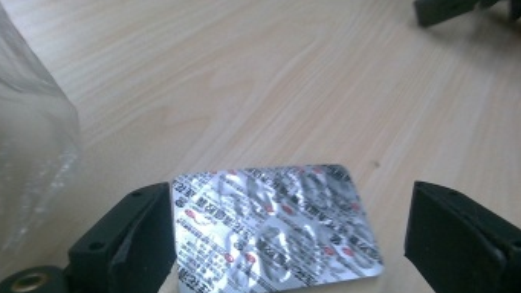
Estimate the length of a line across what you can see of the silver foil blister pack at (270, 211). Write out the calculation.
Real size ≈ 5.4 cm
Endpoints: (264, 169), (282, 289)
Size in pixels = √((282 - 264)² + (289 - 169)²) = 121 px
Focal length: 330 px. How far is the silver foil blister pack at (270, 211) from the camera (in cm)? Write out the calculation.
Depth = focal length · real size / size in pixels = 330 · 5.4 / 121 = 14.7 cm
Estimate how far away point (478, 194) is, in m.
0.19
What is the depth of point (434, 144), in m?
0.20
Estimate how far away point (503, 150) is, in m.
0.21
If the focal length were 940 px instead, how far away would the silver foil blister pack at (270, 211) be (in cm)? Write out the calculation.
Depth = focal length · real size / size in pixels = 940 · 5.4 / 121 = 42.0 cm
